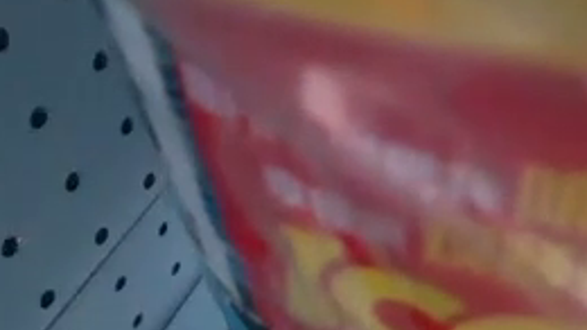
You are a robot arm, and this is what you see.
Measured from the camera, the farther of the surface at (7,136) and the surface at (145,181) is the surface at (145,181).
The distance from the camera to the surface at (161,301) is 28.0 cm.
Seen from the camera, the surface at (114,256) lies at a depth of 25.3 cm.
